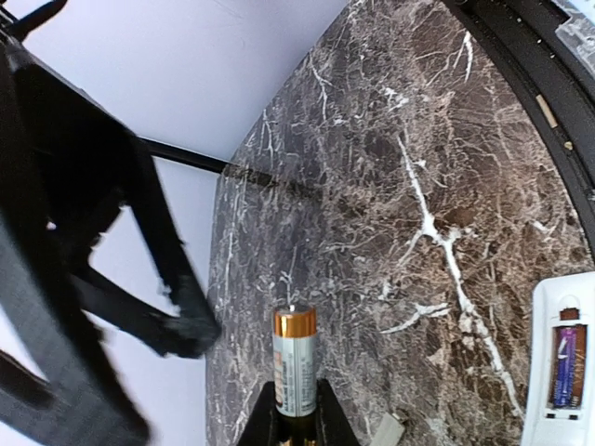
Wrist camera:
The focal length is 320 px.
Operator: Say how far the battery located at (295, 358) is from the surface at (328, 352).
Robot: ~0.268 metres
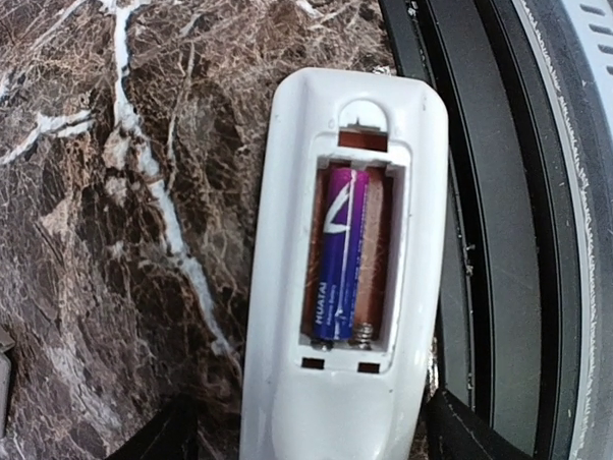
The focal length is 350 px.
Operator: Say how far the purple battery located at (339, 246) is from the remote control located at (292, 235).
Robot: ~0.011 metres
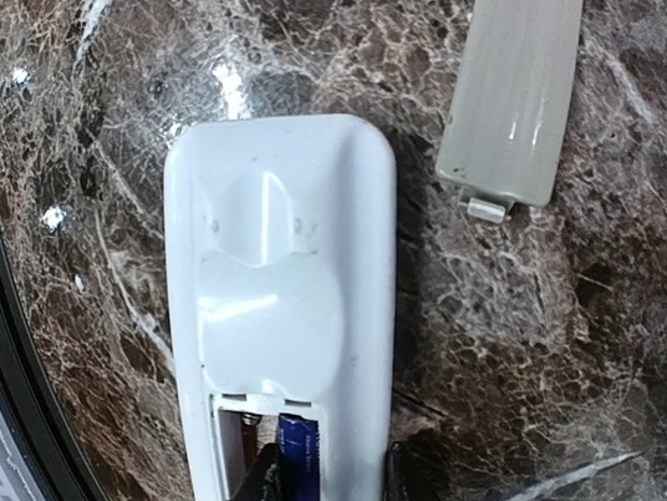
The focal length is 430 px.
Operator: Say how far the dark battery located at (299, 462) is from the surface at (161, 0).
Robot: ~0.128 metres
